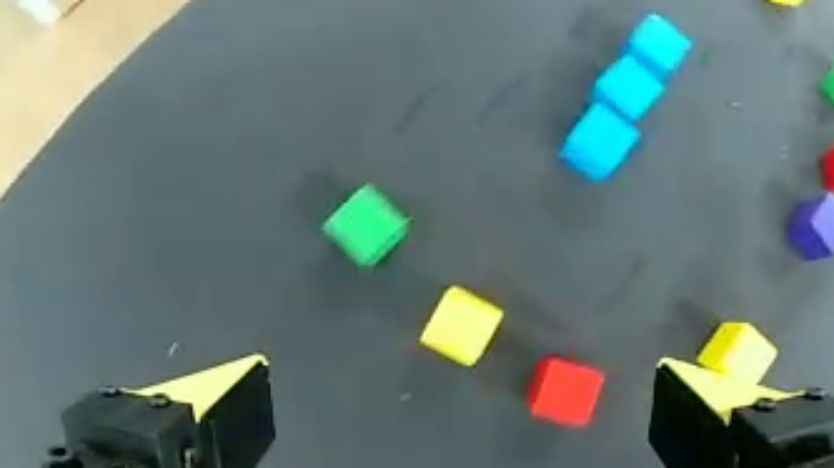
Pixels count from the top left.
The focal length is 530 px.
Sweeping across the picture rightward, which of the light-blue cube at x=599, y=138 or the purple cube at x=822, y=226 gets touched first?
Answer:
the light-blue cube
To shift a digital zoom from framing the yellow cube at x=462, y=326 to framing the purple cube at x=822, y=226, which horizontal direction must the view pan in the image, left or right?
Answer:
right
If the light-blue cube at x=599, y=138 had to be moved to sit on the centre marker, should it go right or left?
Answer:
left
